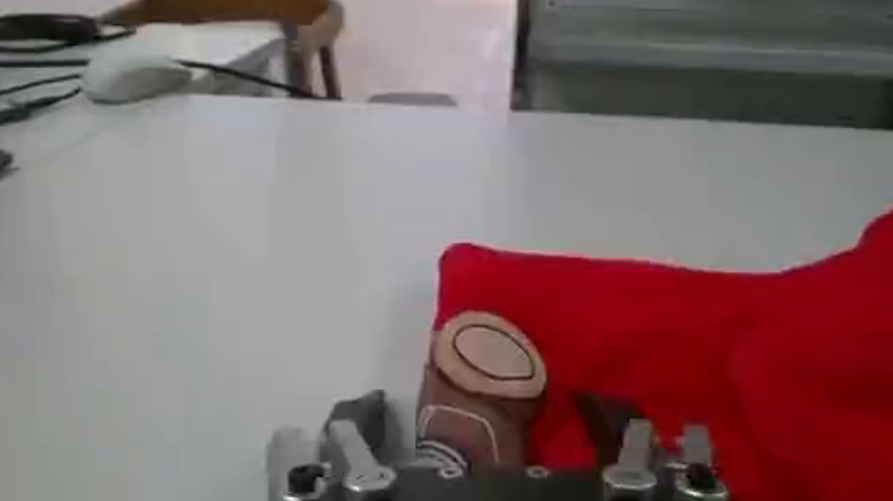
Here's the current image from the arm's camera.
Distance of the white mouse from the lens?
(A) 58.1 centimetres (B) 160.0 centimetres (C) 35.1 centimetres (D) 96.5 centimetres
(A) 58.1 centimetres
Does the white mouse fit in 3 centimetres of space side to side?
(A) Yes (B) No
(B) No
